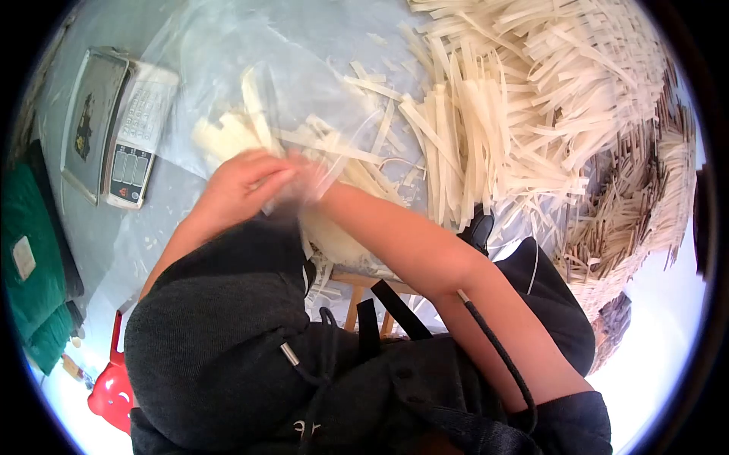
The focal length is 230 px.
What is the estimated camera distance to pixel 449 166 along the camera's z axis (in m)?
0.470

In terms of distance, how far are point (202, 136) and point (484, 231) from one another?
0.652 meters

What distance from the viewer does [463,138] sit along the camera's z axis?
0.448 metres

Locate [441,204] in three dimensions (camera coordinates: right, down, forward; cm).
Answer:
(19.5, -4.3, 50.8)

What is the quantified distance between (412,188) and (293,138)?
0.277m

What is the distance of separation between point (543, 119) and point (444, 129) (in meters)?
0.275

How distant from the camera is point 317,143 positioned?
39.9 cm

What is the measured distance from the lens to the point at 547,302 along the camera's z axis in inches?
12.34

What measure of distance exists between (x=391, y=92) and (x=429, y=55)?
12.1 cm

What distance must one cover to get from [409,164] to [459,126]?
0.142m

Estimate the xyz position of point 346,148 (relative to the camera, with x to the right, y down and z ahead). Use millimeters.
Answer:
(-20, -138, 416)

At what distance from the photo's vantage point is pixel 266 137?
0.307 metres

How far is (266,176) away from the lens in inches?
9.84

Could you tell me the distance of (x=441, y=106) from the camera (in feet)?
1.313

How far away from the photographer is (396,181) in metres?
0.500

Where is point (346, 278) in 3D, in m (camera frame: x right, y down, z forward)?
(-0.025, 0.136, 0.566)

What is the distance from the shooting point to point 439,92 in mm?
383
